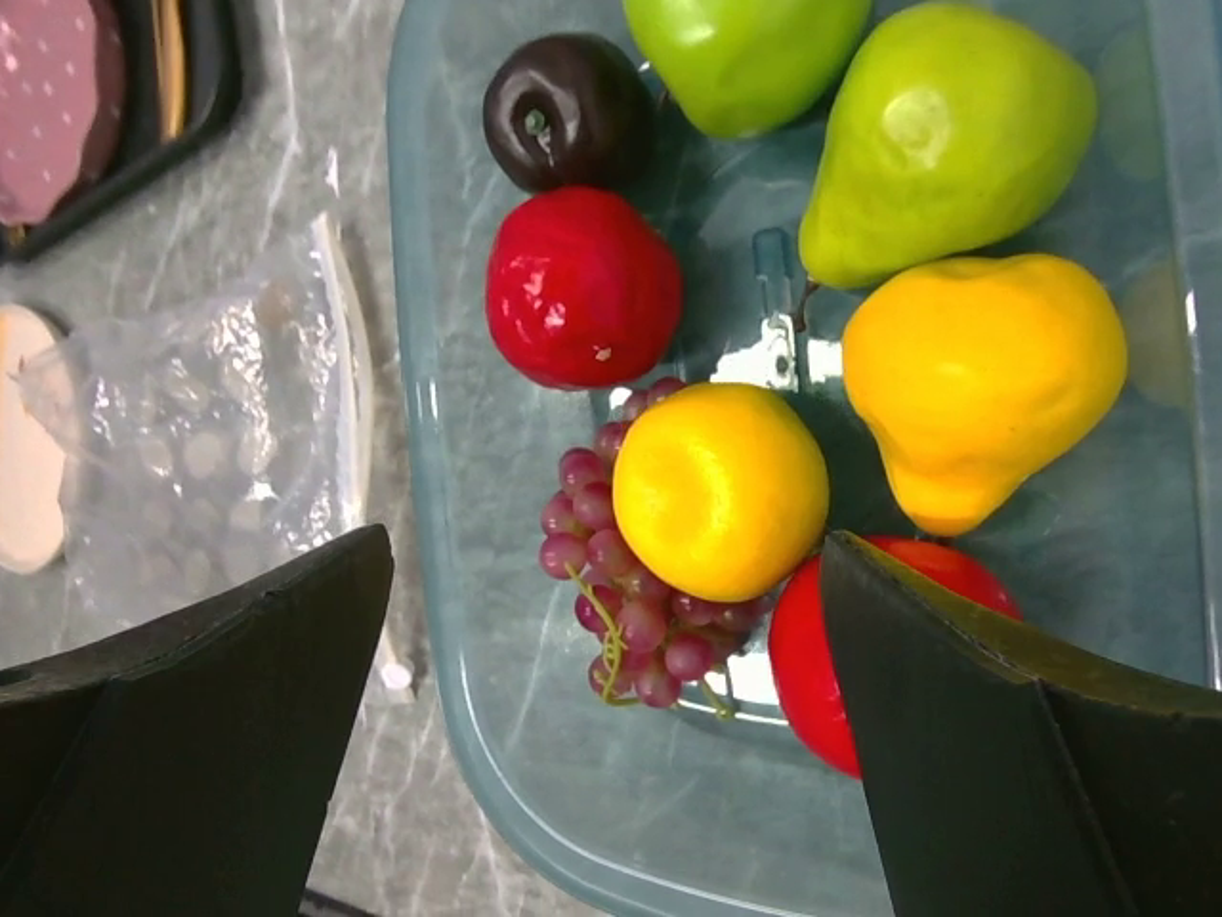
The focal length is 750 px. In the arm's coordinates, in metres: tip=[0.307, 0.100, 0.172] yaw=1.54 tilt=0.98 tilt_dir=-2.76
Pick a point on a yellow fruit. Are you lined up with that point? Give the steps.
Yellow fruit: at (718, 488)
Spot straight below the gripper: (768, 511)
Gap right in the image ≈ -0.014 m
Gap up in the image ≈ 0.008 m
Image right, in the arm's axes = (cos(yaw), sin(yaw)) = (cos(1.54), sin(1.54)) = (0.031, 1.000)
Image up, in the arm's axes = (-sin(yaw), cos(yaw)) = (-1.000, 0.031)
Move = gap right · image right + gap up · image up = -0.014 · (0.031, 1.000) + 0.008 · (-1.000, 0.031) = (-0.008, -0.014) m
New position = tip + move = (0.307, 0.100) + (-0.008, -0.014) = (0.299, 0.086) m
Distance to move = √((-0.008)² + (-0.014)²) = 0.016 m
Lined up (within 0.02 m)? 0.016 < 0.02, so yes
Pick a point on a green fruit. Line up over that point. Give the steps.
Green fruit: at (961, 125)
Spot straight below the gripper: (768, 511)
Gap right in the image ≈ 0.056 m
Gap up in the image ≈ 0.107 m
Image right, in the arm's axes = (cos(yaw), sin(yaw)) = (cos(1.54), sin(1.54)) = (0.031, 1.000)
Image up, in the arm's axes = (-sin(yaw), cos(yaw)) = (-1.000, 0.031)
Move = gap right · image right + gap up · image up = 0.056 · (0.031, 1.000) + 0.107 · (-1.000, 0.031) = (-0.105, 0.059) m
New position = tip + move = (0.307, 0.100) + (-0.105, 0.059) = (0.202, 0.159) m
Distance to move = √((-0.105)² + 0.059²) = 0.120 m
Lined up already (within 0.02 m)? 0.120 ≥ 0.02, so no
